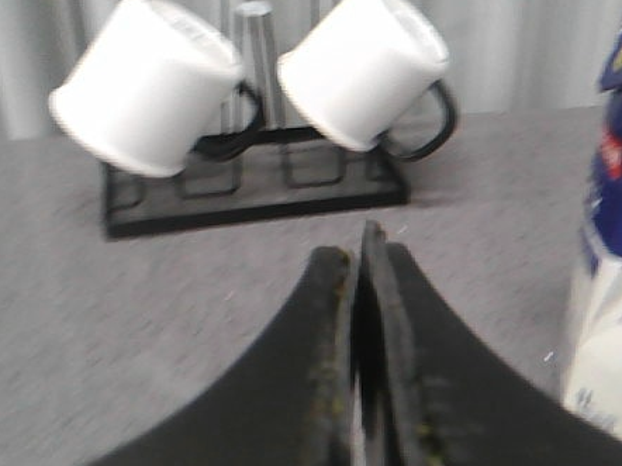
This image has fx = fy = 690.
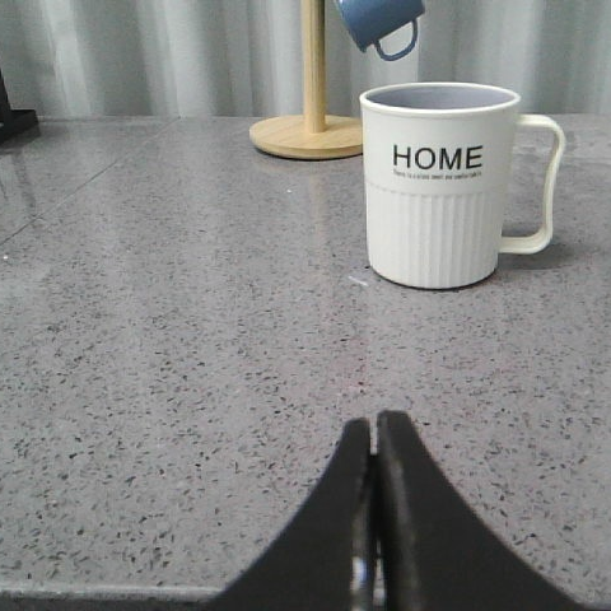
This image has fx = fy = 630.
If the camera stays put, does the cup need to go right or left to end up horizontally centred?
left
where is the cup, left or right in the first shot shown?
left
